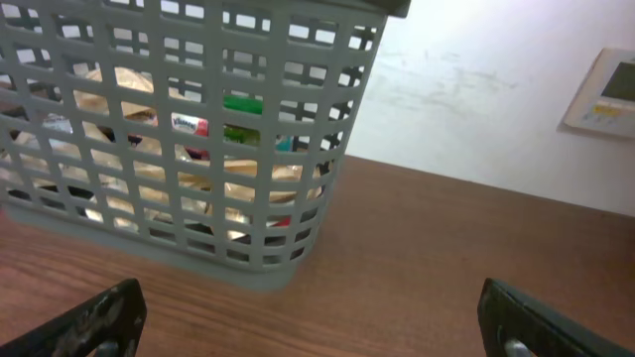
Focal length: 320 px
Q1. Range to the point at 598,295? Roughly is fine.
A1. About 38cm

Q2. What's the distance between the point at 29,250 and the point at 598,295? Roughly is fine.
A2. About 63cm

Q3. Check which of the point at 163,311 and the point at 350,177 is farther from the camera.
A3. The point at 350,177

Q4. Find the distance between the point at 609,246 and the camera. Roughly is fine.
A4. About 49cm

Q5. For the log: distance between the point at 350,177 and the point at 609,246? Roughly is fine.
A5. About 41cm

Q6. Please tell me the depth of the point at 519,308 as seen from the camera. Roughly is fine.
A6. About 7cm

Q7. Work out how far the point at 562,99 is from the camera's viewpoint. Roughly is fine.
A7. About 53cm

